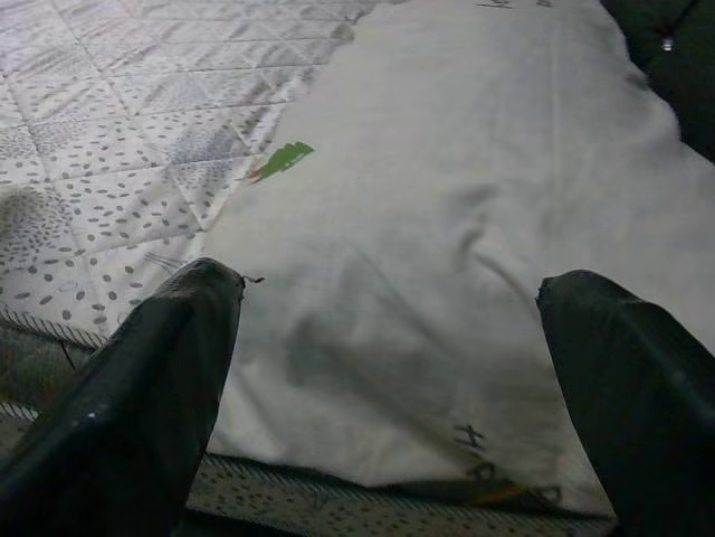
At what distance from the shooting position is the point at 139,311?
0.234ft

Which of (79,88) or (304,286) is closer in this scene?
(304,286)

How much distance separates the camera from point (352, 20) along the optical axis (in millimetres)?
907

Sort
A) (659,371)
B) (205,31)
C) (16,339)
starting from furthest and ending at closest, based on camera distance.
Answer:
(205,31)
(16,339)
(659,371)

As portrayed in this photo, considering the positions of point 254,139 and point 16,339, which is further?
point 254,139

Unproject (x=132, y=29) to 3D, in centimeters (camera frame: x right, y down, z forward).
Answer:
(-35.0, -35.6, 69.0)

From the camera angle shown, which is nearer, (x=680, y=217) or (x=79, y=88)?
(x=680, y=217)

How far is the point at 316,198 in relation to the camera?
0.27m

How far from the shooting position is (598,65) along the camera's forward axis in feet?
1.14

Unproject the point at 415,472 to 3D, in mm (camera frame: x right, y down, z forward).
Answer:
(33, 128, 278)

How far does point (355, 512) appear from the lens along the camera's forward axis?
14.51 inches

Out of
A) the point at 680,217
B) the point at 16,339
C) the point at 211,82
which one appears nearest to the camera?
the point at 680,217

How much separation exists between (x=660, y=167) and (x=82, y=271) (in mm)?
402

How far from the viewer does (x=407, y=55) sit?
358 millimetres

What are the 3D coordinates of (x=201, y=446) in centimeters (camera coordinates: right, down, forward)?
(-2.8, 3.2, 7.9)

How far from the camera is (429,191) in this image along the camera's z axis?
245 mm

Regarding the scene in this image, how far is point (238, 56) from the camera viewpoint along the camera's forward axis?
0.69 m

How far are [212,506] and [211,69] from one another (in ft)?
1.80

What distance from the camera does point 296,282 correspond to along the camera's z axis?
252 mm

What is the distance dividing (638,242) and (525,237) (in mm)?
52

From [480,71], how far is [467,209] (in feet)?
0.45

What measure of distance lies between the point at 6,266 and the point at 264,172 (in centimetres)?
21.6
